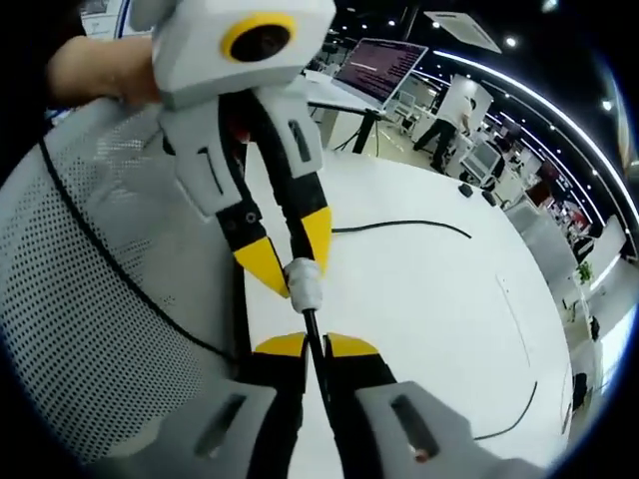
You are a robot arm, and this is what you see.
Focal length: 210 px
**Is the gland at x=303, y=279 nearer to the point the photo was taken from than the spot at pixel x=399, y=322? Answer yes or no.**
Yes

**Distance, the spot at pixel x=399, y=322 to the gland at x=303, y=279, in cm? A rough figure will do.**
Roughly 21 cm

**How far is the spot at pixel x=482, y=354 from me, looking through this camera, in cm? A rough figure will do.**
Roughly 25 cm

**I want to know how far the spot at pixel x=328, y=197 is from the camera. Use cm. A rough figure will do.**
Roughly 40 cm

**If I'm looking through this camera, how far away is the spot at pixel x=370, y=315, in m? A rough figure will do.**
Roughly 0.26 m

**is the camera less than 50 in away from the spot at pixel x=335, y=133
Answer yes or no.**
No

